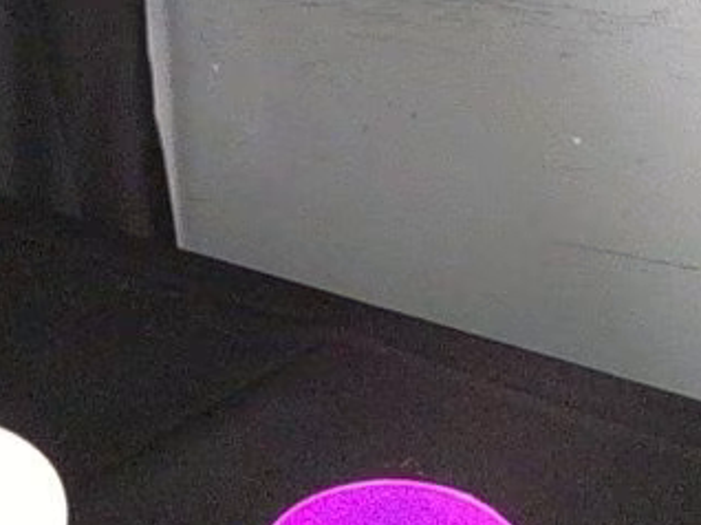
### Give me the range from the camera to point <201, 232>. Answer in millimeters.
The distance from the camera to point <201, 232> comes out to 1004 mm.

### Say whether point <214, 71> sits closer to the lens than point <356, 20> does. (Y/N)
N

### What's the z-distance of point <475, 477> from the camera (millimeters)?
The distance between the lens and point <475, 477> is 347 mm.

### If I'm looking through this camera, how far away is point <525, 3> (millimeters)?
The estimated depth of point <525, 3> from the camera is 698 mm.

